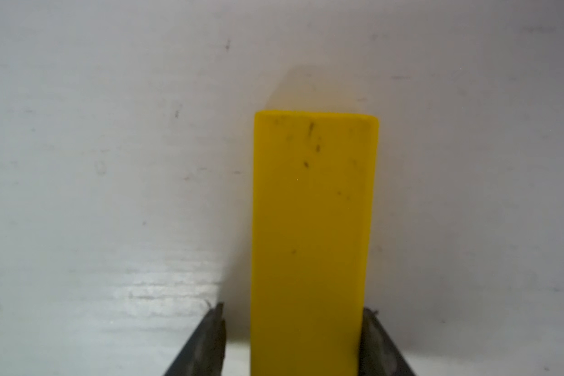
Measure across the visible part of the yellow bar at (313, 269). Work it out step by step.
Actual size ≈ 2.9 cm
Opposite edges: (252, 267), (365, 271)
Apparent size = √((365 − 252)² + (271 − 267)²) = 113 px
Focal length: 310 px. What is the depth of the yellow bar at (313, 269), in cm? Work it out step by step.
Depth = focal length × actual size ÷ apparent size = 310 × 2.9 ÷ 113 = 8.0 cm
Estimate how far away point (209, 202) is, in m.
0.09
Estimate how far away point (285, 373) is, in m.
0.08
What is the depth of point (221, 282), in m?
0.10
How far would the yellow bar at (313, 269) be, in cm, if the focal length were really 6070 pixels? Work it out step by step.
Depth = focal length × actual size ÷ apparent size = 6070 × 2.9 ÷ 113 = 155.8 cm
